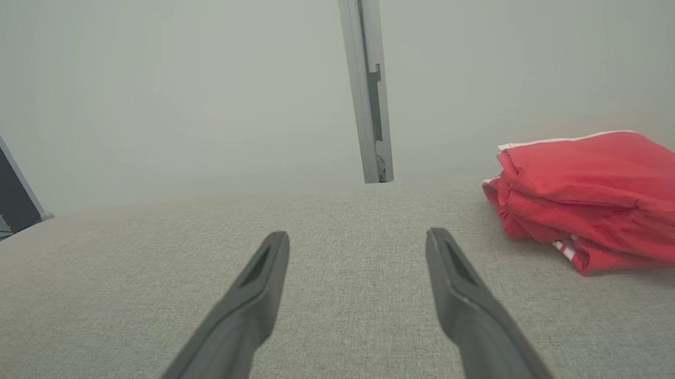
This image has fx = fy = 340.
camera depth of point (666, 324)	0.202 metres.
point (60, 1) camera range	0.746 metres.
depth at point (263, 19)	0.698 metres.
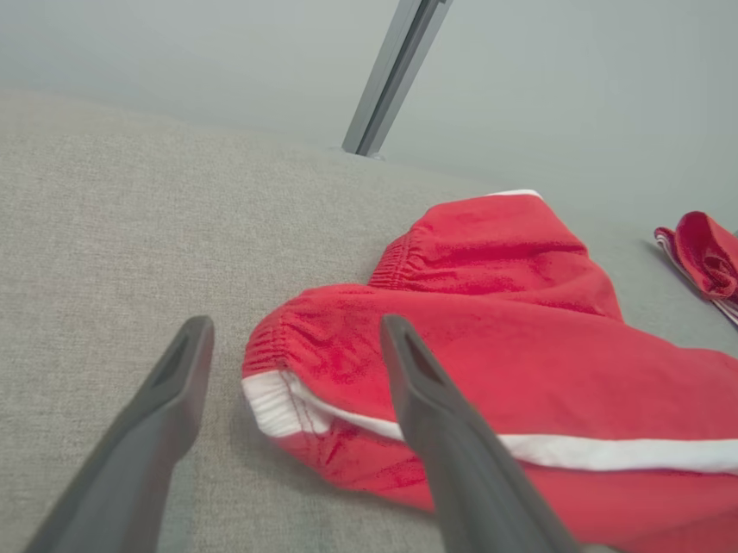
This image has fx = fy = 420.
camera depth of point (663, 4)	0.666 metres.
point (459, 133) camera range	0.739 metres.
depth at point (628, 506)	0.175 metres.
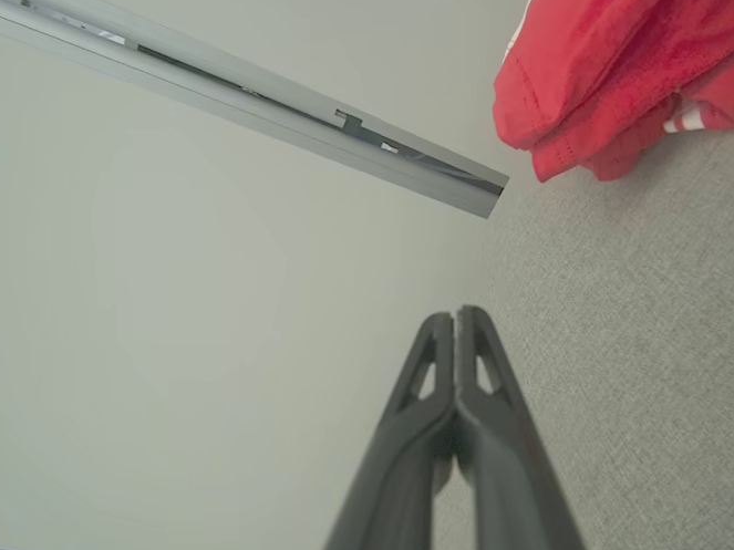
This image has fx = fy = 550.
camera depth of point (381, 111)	0.699 metres.
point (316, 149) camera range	0.726 metres.
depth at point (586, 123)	0.220 metres.
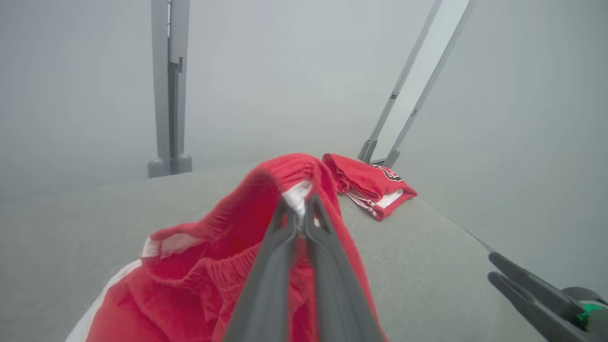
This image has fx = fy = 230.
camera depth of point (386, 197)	0.506 metres.
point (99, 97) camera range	0.465 metres.
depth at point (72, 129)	0.464 metres.
